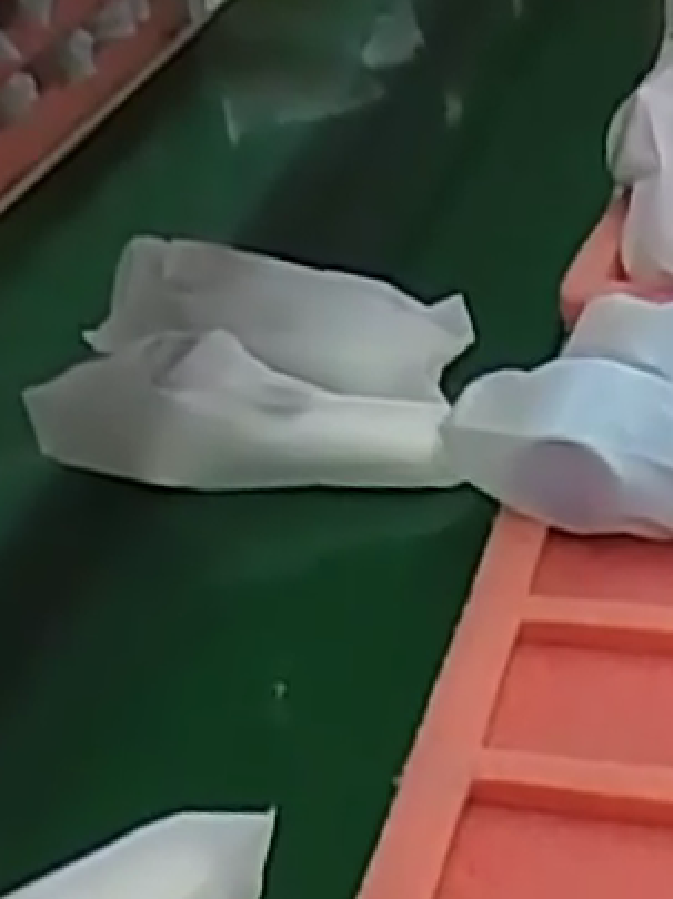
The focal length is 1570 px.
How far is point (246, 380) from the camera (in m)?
0.757
